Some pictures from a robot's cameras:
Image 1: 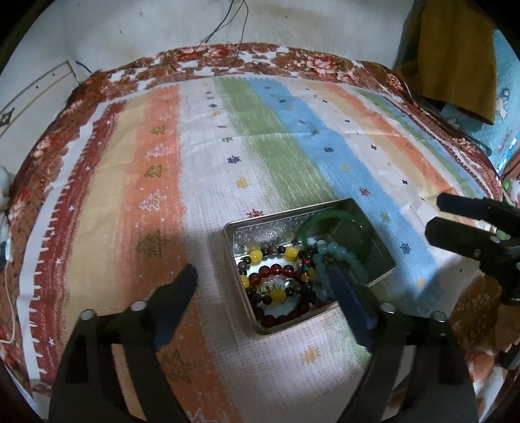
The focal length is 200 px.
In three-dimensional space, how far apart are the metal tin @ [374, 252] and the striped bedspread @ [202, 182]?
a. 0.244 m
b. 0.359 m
a
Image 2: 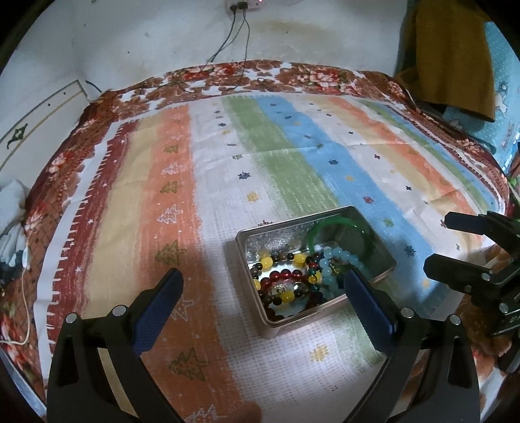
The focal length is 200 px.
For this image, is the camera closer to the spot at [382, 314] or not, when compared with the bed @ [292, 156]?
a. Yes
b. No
a
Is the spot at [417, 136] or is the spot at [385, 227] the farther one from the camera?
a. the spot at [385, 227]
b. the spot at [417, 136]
b
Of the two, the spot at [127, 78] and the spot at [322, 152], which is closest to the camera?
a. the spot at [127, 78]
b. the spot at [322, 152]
b
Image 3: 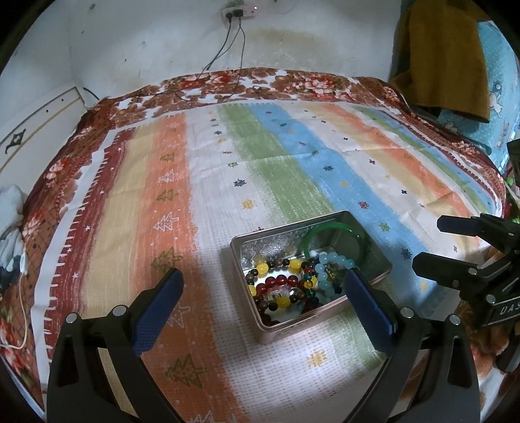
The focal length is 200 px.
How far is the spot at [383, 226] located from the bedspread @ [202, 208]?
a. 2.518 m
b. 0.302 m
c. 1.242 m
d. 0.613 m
b
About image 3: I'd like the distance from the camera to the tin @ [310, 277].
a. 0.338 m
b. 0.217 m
b
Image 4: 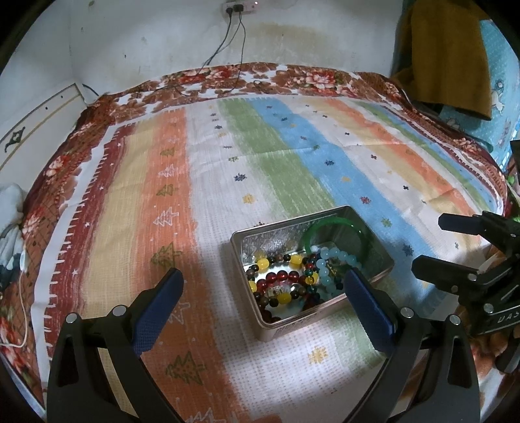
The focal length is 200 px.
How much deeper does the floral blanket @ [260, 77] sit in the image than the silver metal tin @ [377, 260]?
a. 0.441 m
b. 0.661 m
b
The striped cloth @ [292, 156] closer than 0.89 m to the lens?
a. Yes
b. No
a
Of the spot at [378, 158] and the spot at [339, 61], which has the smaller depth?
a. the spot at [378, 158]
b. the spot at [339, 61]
a
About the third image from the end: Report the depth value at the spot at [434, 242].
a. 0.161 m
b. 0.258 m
b
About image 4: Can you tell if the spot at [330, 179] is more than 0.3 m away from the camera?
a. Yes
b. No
a
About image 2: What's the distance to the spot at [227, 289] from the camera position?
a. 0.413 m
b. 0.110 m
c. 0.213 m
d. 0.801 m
c
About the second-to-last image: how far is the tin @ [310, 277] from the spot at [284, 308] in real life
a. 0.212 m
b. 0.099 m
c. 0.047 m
c
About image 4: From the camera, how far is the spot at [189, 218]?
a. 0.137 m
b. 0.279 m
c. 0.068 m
b
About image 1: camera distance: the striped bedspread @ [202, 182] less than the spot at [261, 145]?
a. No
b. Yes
b
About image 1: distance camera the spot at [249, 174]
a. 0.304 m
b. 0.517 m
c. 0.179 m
a
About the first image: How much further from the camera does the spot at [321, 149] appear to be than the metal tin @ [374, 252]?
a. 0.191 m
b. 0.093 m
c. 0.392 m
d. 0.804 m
a
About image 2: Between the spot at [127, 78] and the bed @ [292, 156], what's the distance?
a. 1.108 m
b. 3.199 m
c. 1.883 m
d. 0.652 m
a
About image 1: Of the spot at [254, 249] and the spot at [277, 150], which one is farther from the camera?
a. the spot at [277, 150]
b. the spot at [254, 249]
a
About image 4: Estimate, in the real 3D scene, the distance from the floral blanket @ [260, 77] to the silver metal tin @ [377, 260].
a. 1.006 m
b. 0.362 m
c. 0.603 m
a
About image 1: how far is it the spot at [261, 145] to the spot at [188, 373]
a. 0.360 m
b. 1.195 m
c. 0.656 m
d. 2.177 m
a
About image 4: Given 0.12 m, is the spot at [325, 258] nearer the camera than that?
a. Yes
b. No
b
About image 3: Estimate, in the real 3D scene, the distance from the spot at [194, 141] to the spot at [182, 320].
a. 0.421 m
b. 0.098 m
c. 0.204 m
a
